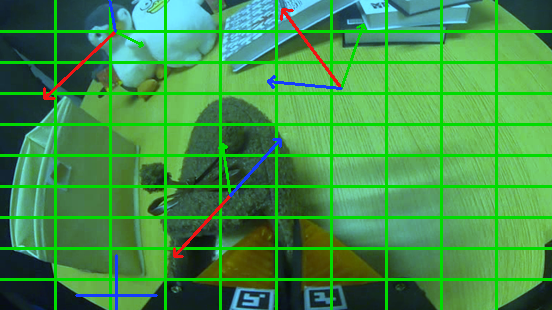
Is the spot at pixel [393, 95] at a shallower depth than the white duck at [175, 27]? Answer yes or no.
Yes
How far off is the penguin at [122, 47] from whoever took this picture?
384 mm
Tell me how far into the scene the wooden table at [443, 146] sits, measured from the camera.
235 mm
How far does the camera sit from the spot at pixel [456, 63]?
258 mm
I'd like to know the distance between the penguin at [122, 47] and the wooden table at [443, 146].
559 mm
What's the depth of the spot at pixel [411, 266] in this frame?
205 mm
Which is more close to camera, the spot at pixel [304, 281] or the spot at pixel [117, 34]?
The spot at pixel [304, 281]
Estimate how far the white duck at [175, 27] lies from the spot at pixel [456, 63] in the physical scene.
474 mm
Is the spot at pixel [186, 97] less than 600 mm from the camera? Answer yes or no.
Yes
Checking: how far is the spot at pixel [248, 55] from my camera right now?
373 mm
